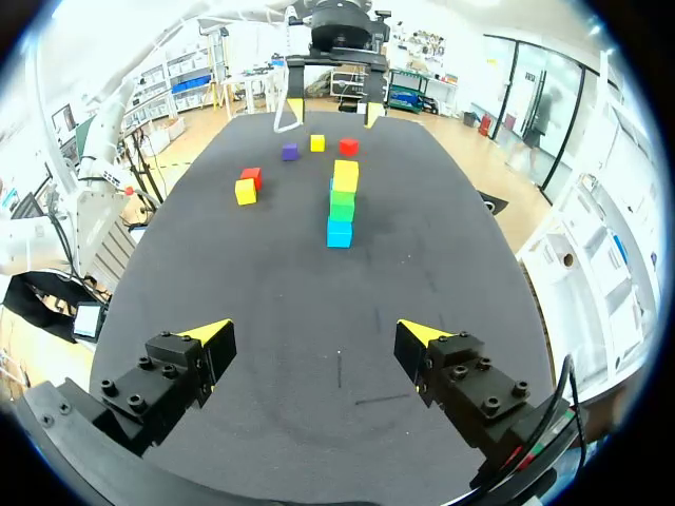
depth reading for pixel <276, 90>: 2.71 m
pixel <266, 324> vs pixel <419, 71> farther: pixel <419, 71>
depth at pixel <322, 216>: 0.34 m
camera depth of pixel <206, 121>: 2.77 m
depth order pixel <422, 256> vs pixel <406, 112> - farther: pixel <406, 112>
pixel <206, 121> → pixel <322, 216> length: 3.60 m
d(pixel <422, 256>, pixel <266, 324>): 0.22 m
